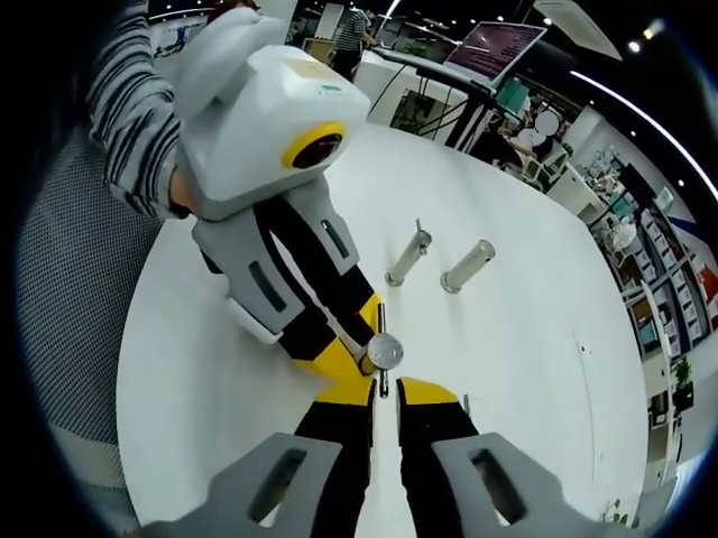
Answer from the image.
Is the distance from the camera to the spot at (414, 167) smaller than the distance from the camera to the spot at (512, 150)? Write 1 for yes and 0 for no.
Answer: 1
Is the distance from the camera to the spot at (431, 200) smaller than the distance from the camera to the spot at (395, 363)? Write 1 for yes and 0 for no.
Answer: 0
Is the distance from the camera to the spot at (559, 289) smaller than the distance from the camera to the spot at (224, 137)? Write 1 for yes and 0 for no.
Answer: 0
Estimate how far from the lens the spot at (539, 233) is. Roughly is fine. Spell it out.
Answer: forty-one centimetres
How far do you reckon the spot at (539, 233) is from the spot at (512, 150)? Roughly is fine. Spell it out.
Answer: one hundred ninety-eight centimetres
